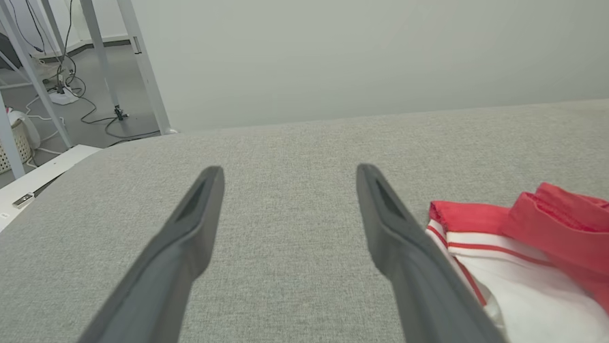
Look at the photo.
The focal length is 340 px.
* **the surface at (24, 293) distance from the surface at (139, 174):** 15.6 centimeters.
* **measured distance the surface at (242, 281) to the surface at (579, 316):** 20.3 centimeters.
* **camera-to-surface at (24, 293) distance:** 24.3 centimeters.
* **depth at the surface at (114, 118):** 140.9 centimeters.
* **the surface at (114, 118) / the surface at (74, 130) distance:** 16.9 centimeters.
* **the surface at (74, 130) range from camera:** 133.0 centimeters.
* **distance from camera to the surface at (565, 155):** 32.4 centimeters.
